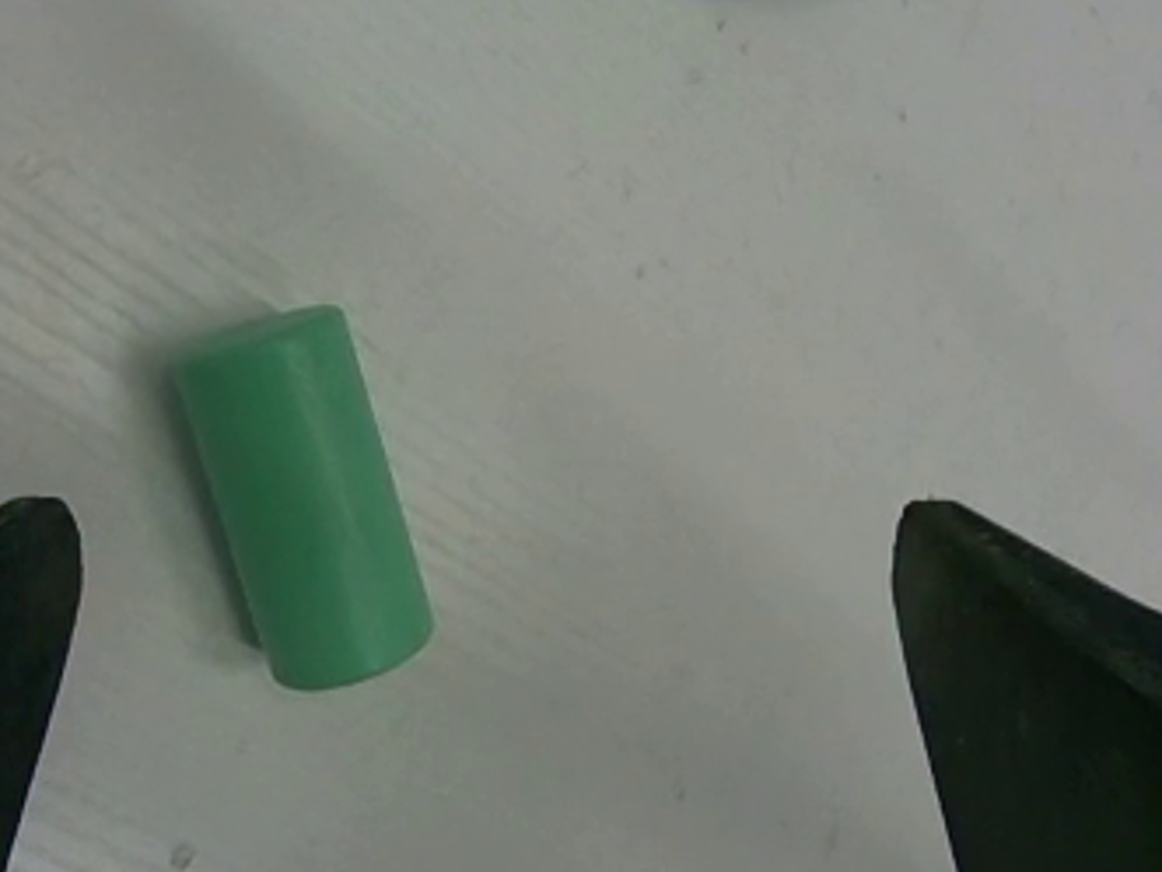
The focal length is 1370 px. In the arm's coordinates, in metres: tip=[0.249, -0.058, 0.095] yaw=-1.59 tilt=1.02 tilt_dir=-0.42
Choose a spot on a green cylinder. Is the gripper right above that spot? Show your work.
Green cylinder: pixel (306, 499)
Where the gripper would land: (175, 543)
Offset right in the picture ≈ 0.012 m
Offset up in the picture ≈ 0.008 m
Picture right, in the arm's axes = (cos(yaw), sin(yaw)) = (cos(-1.59), sin(-1.59)) = (-0.019, -1.000)
Picture up, in the arm's axes = (-sin(yaw), cos(yaw)) = (1.000, -0.019)
Move = offset right × picture right + offset up × picture up = 0.012 × (-0.019, -1.000) + 0.008 × (1.000, -0.019) = (0.008, -0.012) m
Goal = tip + move = (0.249, -0.058) + (0.008, -0.012) = (0.257, -0.070) m
Length of the move = √(0.008² + (-0.012)²) = 0.014 m
Lined up (within 0.02 m)? 0.014 < 0.02, so yes
